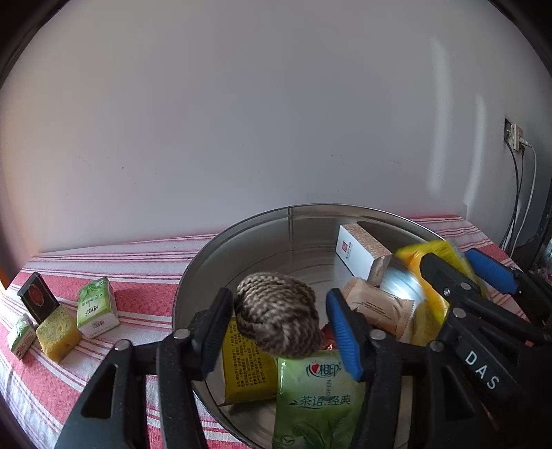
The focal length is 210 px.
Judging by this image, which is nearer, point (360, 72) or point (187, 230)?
point (360, 72)

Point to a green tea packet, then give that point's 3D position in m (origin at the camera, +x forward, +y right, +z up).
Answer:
(317, 401), at (0.089, 0.022, -0.089)

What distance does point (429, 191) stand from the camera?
343 millimetres

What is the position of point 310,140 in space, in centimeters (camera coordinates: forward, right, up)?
(28.3, 4.8, 14.0)

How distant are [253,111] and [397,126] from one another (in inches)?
9.13

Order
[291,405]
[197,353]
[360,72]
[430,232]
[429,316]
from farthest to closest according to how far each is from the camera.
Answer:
[360,72], [430,232], [429,316], [291,405], [197,353]

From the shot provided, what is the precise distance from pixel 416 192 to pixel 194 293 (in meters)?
0.41

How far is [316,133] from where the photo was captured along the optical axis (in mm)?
278

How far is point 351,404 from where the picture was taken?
85mm

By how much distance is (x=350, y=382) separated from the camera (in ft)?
0.31

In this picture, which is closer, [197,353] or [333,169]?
[197,353]

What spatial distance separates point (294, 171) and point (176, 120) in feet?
0.63

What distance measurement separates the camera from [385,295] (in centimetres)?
17.9

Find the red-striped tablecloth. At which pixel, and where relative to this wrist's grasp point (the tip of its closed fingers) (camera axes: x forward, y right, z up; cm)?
[145,263], offset (14.8, -20.1, -0.4)

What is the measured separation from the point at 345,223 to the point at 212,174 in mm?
201

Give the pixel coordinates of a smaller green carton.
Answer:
(21,337)

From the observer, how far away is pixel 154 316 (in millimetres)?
195

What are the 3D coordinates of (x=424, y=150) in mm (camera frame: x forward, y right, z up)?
(297, 271, 160)

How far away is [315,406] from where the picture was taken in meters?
0.09

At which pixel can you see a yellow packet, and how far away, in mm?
[247,366], 129 mm

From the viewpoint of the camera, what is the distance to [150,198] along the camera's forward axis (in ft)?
0.99

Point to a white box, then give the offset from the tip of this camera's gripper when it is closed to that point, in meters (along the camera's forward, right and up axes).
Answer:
(362,254), offset (0.082, 0.091, 0.017)

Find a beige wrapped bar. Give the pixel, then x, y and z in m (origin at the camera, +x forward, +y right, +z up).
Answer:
[378, 309], at (0.165, 0.089, -0.064)
